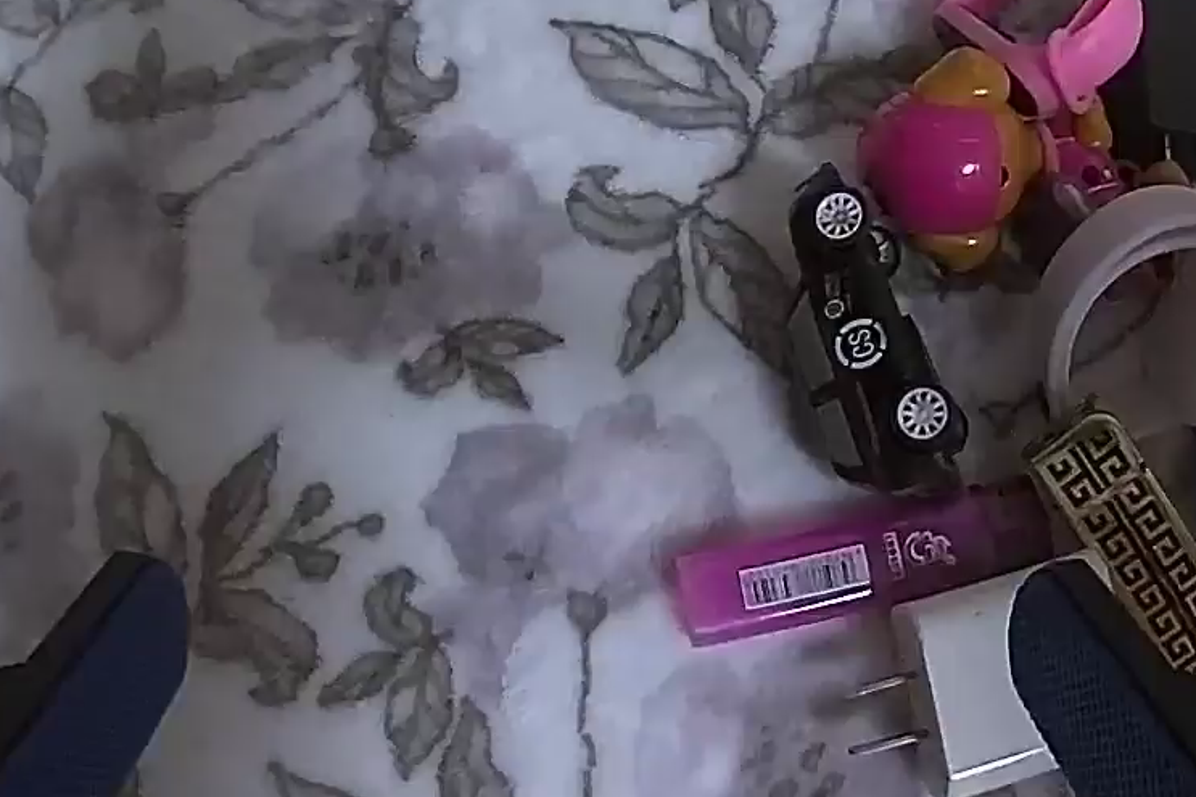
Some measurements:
Identify whichever of the black toy car located at (890,425) and the flowered blanket located at (131,90) lies farther from the camera. Return JSON. Answer: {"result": "flowered blanket"}
How far should the jaws open to grab the black toy car located at (890,425), in meters? Return JSON. Answer: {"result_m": 0.025}
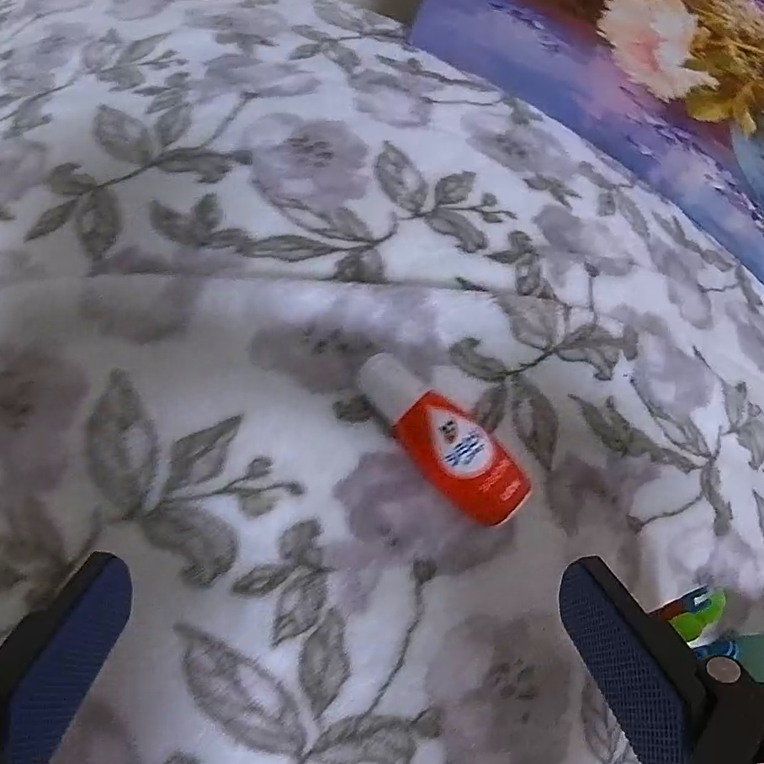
How far should the jaws open to grab the orange bottle located at (451,448), in meters? Return JSON. Answer: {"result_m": 0.026}
